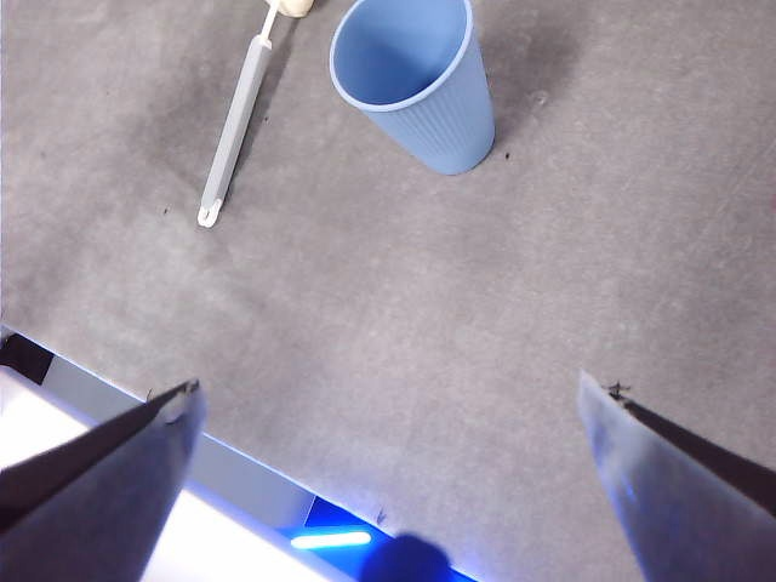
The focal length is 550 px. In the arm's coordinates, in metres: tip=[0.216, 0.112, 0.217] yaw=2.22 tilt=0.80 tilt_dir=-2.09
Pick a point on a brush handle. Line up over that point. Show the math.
Brush handle: pixel (233, 135)
Spot straight below the gripper: (527, 450)
Gap right in the image ≈ -0.218 m
Gap up in the image ≈ 0.251 m
Image right, in the arm's axes = (cos(yaw), sin(yaw)) = (cos(2.22), sin(2.22)) = (-0.605, 0.797)
Image up, in the arm's axes = (-sin(yaw), cos(yaw)) = (-0.797, -0.605)
Move = gap right × image right + gap up × image up = -0.218 × (-0.605, 0.797) + 0.251 × (-0.797, -0.605) = (-0.068, -0.326) m
Target = tip + move = (0.216, 0.112) + (-0.068, -0.326) = (0.148, -0.214) m
Length of the move = √((-0.068)² + (-0.326)²) = 0.333 m
Lined up before moving (within 0.02 m)? 0.333 ≥ 0.02, so no
